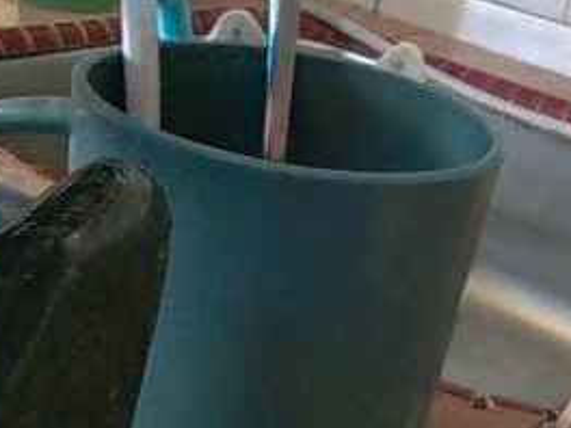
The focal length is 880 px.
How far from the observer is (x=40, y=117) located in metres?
0.176

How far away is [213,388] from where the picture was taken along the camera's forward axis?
0.164 meters

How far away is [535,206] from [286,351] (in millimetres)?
442

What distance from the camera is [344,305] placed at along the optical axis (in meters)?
0.154

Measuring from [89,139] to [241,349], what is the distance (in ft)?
0.148

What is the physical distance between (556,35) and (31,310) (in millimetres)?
609

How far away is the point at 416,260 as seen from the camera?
15.4 cm

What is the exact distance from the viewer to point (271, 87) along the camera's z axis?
0.206 meters

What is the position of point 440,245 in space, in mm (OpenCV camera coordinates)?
(28, 6, 155)

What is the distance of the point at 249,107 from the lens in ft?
0.690

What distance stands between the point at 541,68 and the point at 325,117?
463 millimetres

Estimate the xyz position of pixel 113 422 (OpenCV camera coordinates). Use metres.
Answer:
(-0.016, 0.020, 0.086)

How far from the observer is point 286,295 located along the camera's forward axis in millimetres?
152

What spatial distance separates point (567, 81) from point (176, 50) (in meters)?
0.475

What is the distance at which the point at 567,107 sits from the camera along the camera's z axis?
0.556 m

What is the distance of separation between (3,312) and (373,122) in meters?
0.148

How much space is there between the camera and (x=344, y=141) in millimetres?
210

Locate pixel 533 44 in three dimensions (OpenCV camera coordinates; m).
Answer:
(0.186, -0.127, 0.633)
